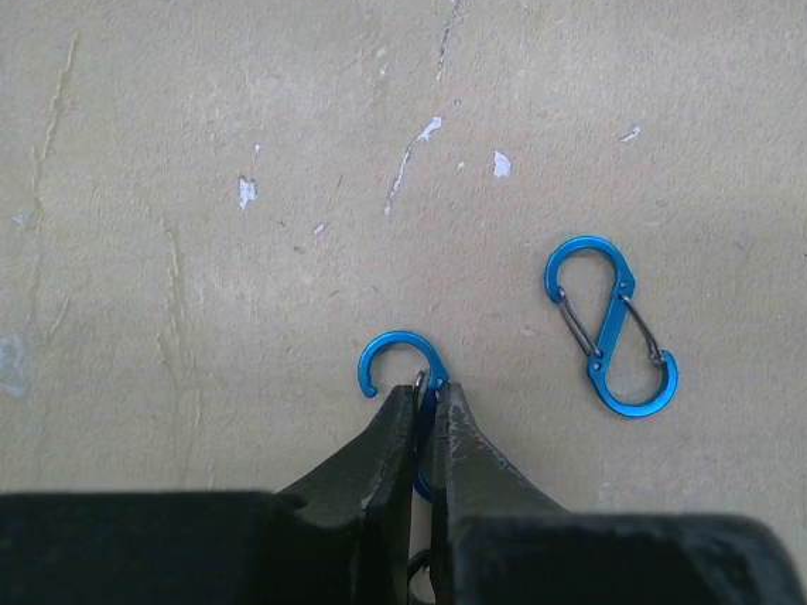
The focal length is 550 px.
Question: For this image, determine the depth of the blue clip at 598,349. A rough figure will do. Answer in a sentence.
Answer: Seen from the camera, the blue clip at 598,349 lies at a depth of 0.15 meters.

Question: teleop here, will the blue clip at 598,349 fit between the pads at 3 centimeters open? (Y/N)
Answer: Y

